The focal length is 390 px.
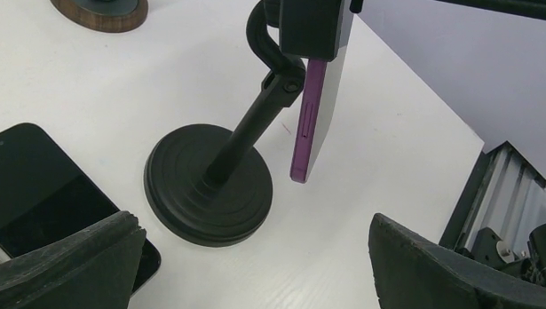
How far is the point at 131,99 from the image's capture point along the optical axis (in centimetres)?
34.4

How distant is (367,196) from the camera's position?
1.383 feet

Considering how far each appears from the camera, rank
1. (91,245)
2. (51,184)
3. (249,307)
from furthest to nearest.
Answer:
(249,307) > (51,184) > (91,245)

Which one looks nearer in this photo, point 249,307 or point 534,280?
point 249,307

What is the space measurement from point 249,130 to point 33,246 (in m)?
0.16

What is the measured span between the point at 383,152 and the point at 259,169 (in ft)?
0.62

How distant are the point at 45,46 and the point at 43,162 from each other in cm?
12.0

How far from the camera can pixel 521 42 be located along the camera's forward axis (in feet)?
1.82

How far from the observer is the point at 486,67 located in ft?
1.94

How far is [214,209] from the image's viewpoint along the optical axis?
0.31 metres

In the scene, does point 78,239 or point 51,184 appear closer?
point 78,239

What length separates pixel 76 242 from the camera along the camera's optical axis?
103 mm

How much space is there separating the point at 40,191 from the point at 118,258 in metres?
0.18

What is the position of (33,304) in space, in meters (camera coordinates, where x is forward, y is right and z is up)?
(0.079, -0.051, -0.032)

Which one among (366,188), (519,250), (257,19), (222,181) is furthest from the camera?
(519,250)

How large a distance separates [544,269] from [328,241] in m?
0.19

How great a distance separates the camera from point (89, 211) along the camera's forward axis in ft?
0.89

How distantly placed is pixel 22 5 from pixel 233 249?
28.5 centimetres

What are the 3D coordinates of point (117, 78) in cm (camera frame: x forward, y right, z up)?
(35.0, -14.1, 6.8)

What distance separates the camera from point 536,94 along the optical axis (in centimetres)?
57.0

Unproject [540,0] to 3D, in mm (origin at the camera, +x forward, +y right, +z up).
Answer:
(107, 72, 41)

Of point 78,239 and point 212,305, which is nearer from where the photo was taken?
point 78,239

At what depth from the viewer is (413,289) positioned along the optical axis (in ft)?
0.33
